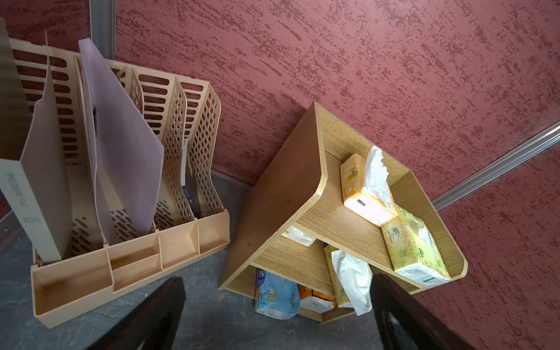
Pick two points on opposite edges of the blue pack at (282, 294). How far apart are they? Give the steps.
Actual size ≈ 11.4 cm
Endpoints: (255, 293), (299, 295)
Apparent size = √((299 - 255)² + (295 - 293)²) = 44 px
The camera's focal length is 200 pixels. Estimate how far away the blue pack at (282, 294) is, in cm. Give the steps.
Depth = focal length · actual size / apparent size = 200 · 11.4 / 44 = 51.8 cm
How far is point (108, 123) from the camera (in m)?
0.38
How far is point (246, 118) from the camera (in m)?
0.59
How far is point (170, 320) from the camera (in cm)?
8.4
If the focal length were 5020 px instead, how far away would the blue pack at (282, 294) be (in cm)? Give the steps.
Depth = focal length · actual size / apparent size = 5020 · 11.4 / 44 = 1300.6 cm
